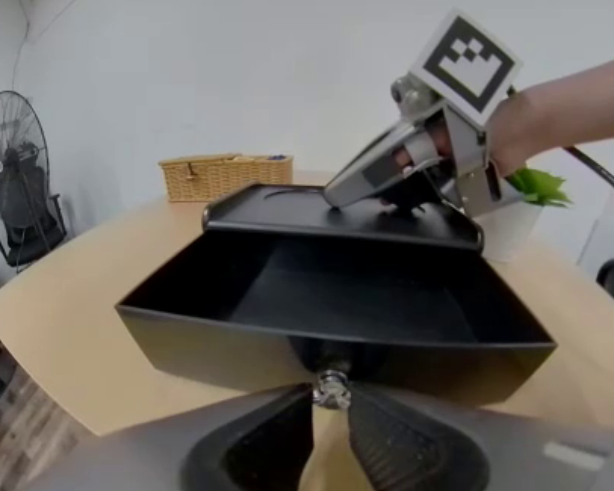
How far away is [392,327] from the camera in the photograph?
0.166m

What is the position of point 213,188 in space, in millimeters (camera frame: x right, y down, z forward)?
(-210, -133, 500)

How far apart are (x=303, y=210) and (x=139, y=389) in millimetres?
194

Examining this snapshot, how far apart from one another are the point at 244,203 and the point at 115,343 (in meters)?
0.176

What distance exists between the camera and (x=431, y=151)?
16.3cm

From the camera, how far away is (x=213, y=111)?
93.4 centimetres

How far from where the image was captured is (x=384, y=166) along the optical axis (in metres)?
0.183

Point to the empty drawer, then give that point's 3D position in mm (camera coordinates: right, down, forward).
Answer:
(334,292), at (26, 43, 204)

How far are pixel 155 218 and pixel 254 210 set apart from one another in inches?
13.53

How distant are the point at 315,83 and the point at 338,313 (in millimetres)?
933

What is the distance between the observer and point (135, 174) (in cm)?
117.1

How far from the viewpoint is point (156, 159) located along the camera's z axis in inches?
43.27

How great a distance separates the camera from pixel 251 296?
7.88 inches

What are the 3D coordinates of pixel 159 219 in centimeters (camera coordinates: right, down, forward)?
(-29.3, -5.7, 41.7)

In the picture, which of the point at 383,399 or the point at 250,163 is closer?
the point at 383,399

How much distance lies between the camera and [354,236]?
0.176m

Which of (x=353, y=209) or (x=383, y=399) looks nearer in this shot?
(x=383, y=399)

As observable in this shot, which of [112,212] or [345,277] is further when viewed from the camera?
[112,212]
